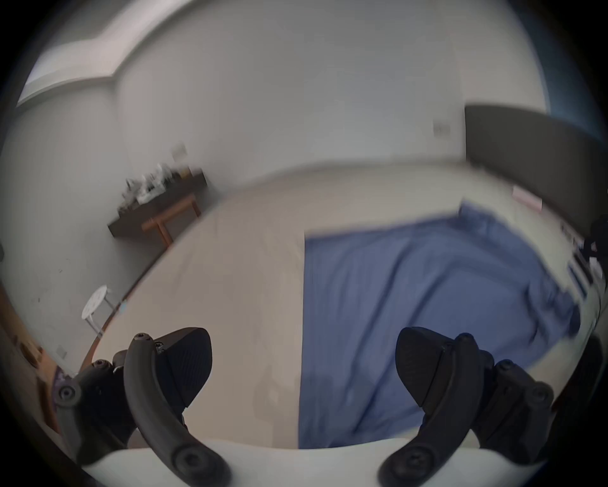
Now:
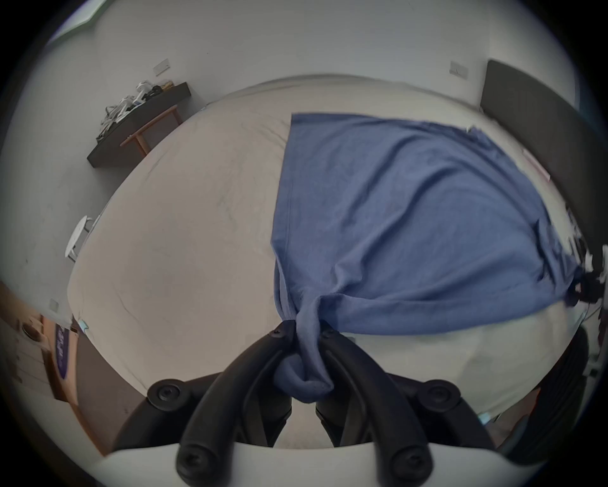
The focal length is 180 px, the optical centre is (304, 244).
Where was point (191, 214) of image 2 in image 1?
[229, 341]
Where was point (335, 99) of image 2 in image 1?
[339, 206]
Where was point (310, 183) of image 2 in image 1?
[327, 320]
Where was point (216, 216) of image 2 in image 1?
[253, 348]
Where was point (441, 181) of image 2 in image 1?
[435, 293]
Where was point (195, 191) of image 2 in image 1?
[229, 318]
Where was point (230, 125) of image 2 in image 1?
[249, 239]
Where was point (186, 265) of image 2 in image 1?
[233, 387]
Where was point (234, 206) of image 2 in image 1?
[267, 341]
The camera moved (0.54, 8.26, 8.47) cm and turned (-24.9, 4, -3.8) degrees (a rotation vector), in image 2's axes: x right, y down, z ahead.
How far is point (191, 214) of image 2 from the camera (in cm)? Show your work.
In image 1: (229, 341)
Lens distortion: too large to triangulate
Depth by eye ≈ 24.0 cm
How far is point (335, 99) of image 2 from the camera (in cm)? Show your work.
In image 1: (339, 206)
Lens distortion: too large to triangulate
Depth by eye ≈ 48.3 cm
